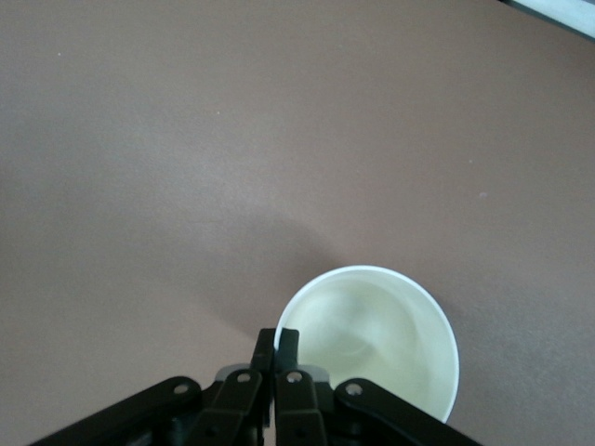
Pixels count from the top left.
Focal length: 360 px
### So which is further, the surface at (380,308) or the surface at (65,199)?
The surface at (65,199).

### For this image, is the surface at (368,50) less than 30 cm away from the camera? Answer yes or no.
Yes.

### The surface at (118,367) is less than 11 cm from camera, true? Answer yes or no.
No.

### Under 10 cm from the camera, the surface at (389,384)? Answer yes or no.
No.

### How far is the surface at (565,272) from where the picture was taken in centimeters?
21 cm.

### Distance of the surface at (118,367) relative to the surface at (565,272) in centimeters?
28 cm.

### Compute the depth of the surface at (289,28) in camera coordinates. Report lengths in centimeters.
23 cm.

